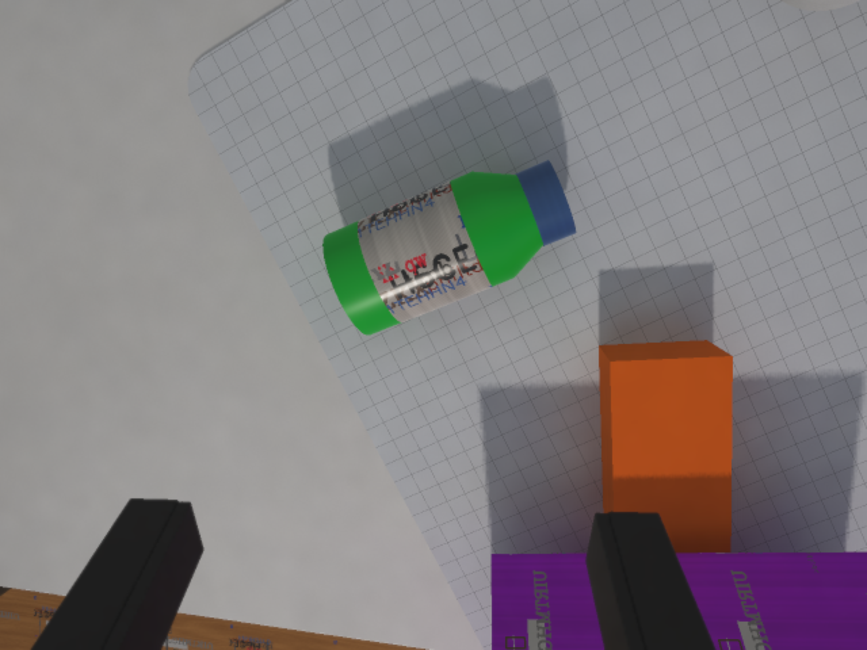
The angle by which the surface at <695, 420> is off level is 0°.
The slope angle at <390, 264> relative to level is 3°.
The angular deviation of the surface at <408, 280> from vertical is 72°.
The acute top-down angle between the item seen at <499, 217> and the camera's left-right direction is 23°.
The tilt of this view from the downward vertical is 12°.
